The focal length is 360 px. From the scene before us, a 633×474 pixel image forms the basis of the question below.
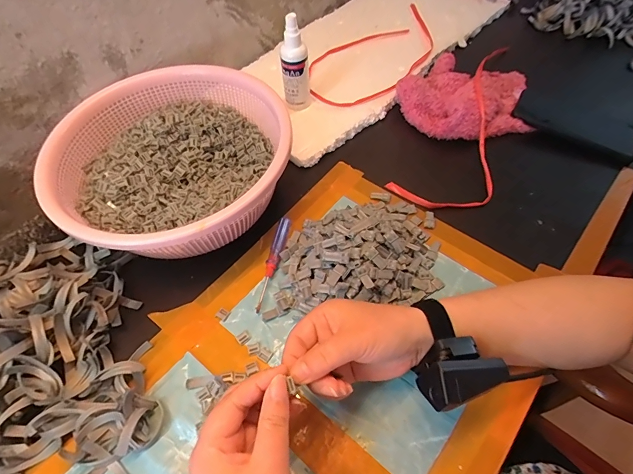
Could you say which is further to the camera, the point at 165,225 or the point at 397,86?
the point at 397,86

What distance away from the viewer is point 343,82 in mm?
597

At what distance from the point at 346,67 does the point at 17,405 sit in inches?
23.61

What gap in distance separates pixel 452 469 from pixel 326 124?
1.416ft

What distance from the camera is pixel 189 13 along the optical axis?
504 millimetres

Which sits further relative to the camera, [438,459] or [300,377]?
[438,459]

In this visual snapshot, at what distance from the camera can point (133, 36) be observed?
46.3 cm

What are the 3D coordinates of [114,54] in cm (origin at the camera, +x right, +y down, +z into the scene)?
(-25.3, -23.0, 45.7)

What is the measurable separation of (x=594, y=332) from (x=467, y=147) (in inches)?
10.94

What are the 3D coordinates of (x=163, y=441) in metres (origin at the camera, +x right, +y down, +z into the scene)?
(-0.139, 0.187, 0.332)

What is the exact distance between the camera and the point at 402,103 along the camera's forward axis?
531mm

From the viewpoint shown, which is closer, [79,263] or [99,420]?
[99,420]

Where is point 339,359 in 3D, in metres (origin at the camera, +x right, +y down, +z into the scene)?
(0.017, 0.092, 0.273)

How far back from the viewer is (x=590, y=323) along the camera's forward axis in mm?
314

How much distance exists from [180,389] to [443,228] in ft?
1.127

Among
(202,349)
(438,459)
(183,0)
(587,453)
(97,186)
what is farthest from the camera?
(587,453)

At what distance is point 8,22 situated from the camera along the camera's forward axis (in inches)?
14.48

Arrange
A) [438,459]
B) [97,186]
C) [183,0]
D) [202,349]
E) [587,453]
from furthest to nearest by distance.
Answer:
1. [587,453]
2. [183,0]
3. [97,186]
4. [202,349]
5. [438,459]

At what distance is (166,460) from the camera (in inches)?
12.77

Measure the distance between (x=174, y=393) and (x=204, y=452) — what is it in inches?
5.46

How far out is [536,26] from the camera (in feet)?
1.906

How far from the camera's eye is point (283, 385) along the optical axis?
261 mm

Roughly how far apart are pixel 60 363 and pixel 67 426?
0.199 feet
